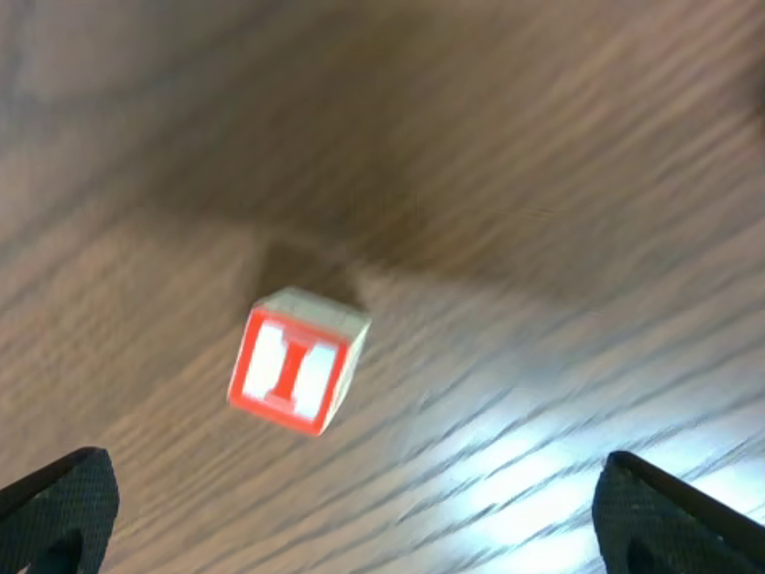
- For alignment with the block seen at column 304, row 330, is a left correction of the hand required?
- yes
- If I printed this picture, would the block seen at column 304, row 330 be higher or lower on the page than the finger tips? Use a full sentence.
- The block seen at column 304, row 330 is higher in the picture.
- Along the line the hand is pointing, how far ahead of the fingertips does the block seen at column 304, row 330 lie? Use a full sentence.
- The approach depth from the fingertips to the block seen at column 304, row 330 is about 2.1 inches.
